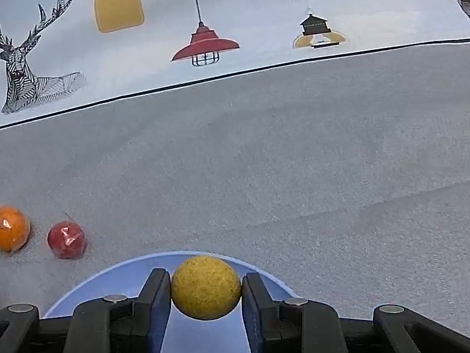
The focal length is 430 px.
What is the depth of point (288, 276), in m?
0.279
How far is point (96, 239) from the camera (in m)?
0.340
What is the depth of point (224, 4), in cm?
50.9
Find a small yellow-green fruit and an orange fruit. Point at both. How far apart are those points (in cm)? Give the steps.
Small yellow-green fruit: at (205, 284), depth ~ 13.3 cm
Orange fruit: at (9, 227), depth ~ 33.4 cm
Offset in the image plane ~ 16.5 cm
Depth offset = 33.4 - 13.3 = 20.1 cm
Distance = sqrt(offset in the image plane**2 + depth offset**2) = sqrt(16.5**2 + 20.1**2) = 26.0 cm
